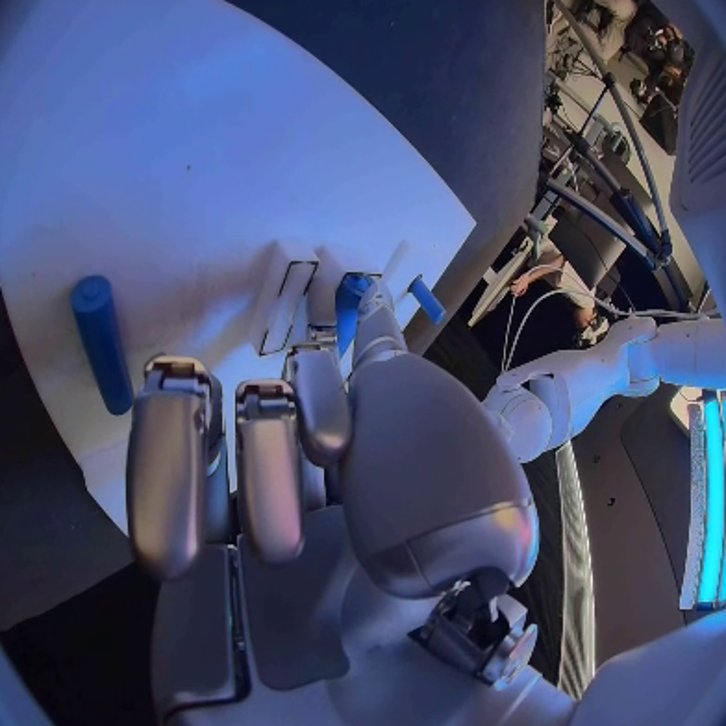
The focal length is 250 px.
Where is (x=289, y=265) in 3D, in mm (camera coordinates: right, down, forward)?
(-33, -35, 106)

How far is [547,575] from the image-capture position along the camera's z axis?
4.010 ft

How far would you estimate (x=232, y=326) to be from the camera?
0.119 m

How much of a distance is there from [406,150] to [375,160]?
0.083ft

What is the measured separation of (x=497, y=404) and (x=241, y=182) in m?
0.346

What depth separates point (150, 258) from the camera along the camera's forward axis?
0.065m

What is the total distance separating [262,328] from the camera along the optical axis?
0.125 metres

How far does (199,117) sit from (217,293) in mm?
61

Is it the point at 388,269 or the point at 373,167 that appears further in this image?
the point at 388,269

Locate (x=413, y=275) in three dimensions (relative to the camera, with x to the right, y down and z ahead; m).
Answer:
(0.052, -0.071, 0.242)

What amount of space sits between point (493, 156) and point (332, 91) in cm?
21.0

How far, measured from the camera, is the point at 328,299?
121 mm

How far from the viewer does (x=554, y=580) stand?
1228 mm

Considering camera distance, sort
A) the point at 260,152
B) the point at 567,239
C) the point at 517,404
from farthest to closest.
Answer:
the point at 567,239
the point at 517,404
the point at 260,152

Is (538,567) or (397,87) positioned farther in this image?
(538,567)

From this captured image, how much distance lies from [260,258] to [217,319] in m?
0.032

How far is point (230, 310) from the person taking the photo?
111mm

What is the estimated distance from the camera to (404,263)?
211mm

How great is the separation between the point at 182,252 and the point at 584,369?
0.476m

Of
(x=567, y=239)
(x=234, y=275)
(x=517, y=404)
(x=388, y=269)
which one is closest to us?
(x=234, y=275)

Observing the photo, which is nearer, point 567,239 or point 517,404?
point 517,404

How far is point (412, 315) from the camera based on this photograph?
340 mm

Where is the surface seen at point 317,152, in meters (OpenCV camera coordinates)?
(-0.019, -0.069, 0.087)
